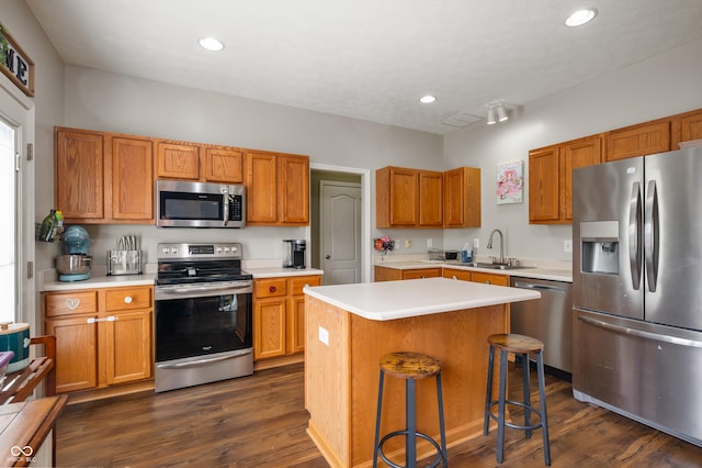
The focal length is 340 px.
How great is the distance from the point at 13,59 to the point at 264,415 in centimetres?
271

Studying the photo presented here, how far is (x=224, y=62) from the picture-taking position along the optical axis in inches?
116

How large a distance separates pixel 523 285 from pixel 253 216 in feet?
8.98

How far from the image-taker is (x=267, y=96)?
3.66m

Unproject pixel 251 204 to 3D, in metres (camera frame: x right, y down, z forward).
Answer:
(-1.01, -0.30, 3.44)

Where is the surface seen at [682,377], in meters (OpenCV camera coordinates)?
(2.00, 0.86, 2.03)

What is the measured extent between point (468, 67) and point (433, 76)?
324 millimetres

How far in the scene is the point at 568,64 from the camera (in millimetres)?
2979

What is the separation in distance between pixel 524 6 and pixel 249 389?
3467 mm

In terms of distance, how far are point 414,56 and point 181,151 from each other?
224 centimetres

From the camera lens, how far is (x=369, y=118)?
14.3ft

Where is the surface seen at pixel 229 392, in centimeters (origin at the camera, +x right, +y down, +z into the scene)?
(-98, 128, 273)

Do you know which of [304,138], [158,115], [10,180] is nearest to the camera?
[10,180]

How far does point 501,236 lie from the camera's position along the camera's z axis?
13.7 ft

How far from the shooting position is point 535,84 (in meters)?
3.37

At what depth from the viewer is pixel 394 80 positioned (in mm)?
3295

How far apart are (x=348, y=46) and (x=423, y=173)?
7.22 feet

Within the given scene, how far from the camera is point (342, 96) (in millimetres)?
3658

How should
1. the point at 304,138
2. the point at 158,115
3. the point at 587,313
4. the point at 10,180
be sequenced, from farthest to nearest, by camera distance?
the point at 304,138 → the point at 158,115 → the point at 587,313 → the point at 10,180

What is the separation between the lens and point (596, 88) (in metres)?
3.27

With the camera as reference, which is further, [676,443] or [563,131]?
[563,131]

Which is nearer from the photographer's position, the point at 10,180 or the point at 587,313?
the point at 10,180

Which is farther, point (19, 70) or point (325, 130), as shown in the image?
point (325, 130)
